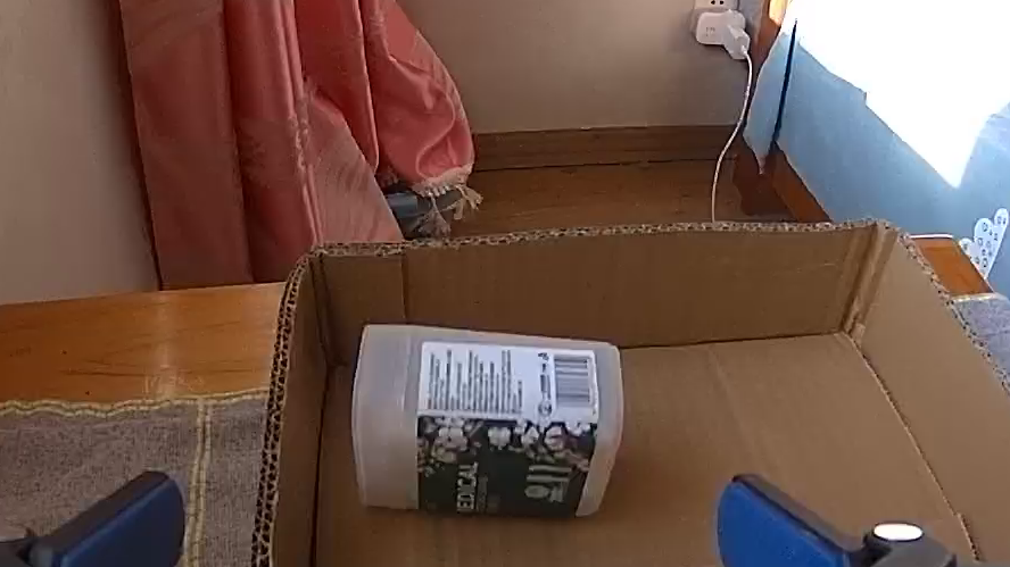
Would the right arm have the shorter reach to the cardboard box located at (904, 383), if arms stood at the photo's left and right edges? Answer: yes
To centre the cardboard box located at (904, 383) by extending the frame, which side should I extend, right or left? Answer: right
